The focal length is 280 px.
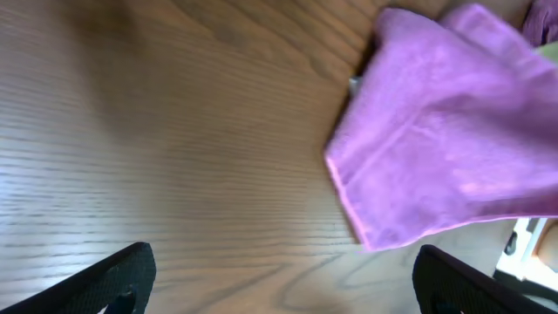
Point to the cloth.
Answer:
(453,131)

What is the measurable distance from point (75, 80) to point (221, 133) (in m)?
0.09

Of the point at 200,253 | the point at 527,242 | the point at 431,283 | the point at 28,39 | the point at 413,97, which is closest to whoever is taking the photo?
the point at 431,283

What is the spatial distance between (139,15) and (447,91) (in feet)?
0.95

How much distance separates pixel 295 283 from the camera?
0.998 feet

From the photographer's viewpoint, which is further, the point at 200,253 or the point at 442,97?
the point at 442,97

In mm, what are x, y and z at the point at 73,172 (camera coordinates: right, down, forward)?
(-117, 8, 158)

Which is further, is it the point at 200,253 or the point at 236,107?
the point at 200,253

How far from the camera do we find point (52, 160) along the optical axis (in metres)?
0.15

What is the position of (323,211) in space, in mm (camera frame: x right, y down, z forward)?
(43, 56, 292)

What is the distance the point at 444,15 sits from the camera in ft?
0.99

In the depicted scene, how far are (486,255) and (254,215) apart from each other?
2.448 feet

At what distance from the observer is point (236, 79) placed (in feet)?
0.64

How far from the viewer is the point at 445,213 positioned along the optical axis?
0.34m

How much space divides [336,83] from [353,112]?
1.25 inches

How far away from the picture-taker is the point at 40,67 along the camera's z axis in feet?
0.45

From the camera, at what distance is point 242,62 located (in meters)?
0.19

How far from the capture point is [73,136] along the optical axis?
0.15 m
